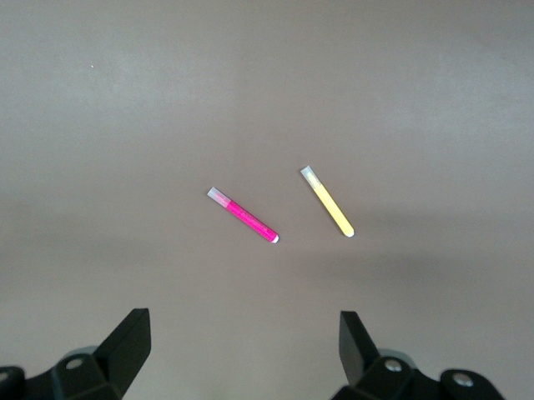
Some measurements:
To land the fingertips on the magenta-pink pen at 230,206, translate the gripper 1.8 inches to the left, 0.5 inches up and 13.6 inches forward.
To land the fingertips on the yellow pen at 319,189, translate the gripper 3.6 inches to the right, 1.5 inches up and 13.5 inches forward.
